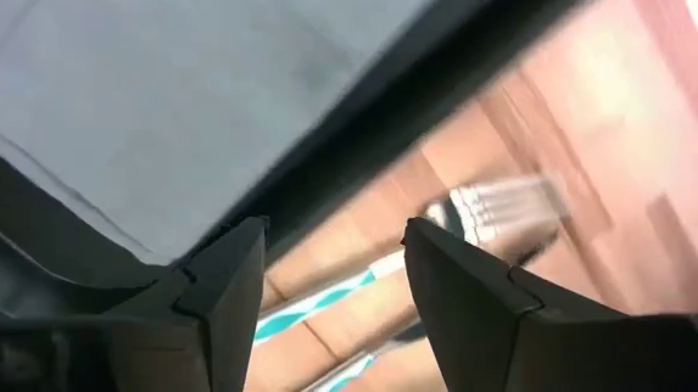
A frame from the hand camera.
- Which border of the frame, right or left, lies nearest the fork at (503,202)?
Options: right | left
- right
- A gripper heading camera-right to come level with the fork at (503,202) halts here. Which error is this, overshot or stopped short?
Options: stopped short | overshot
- stopped short
